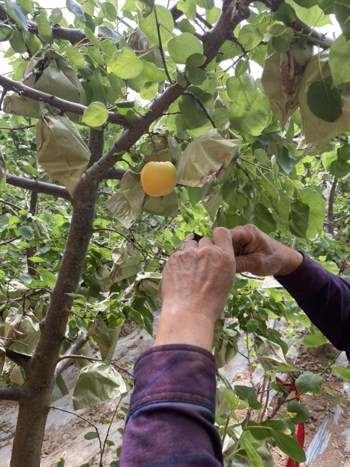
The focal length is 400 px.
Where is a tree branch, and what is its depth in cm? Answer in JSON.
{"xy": [37, 186], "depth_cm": 84.2}
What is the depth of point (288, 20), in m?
0.41
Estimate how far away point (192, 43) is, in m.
0.47
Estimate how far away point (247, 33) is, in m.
0.45
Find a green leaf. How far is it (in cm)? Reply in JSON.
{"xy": [314, 209], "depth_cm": 60.1}
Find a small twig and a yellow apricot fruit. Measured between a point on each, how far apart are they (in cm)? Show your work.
Small twig: pixel (161, 47), depth: about 45.7 cm
Yellow apricot fruit: pixel (159, 178), depth: about 57.3 cm
Offset across the image: about 13.6 cm
Depth offset = 57.3 - 45.7 = 11.6 cm
Distance = sqrt(offset across the image^2 + depth offset^2) = sqrt(13.6^2 + 11.6^2) = 17.9 cm
